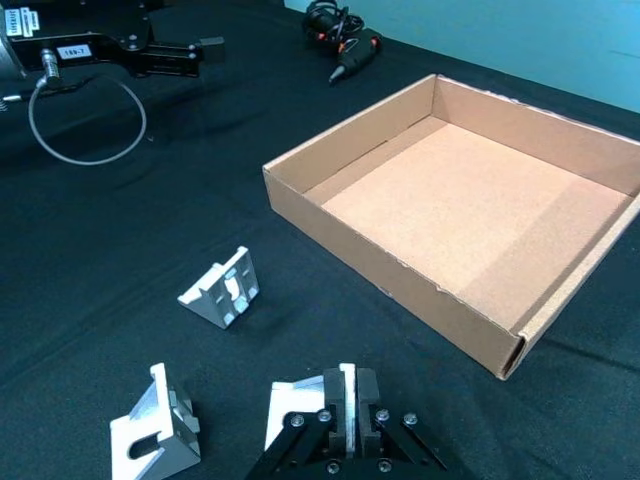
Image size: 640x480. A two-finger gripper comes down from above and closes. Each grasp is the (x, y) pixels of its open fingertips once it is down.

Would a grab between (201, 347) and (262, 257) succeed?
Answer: Yes

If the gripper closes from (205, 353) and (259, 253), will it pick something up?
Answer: Yes

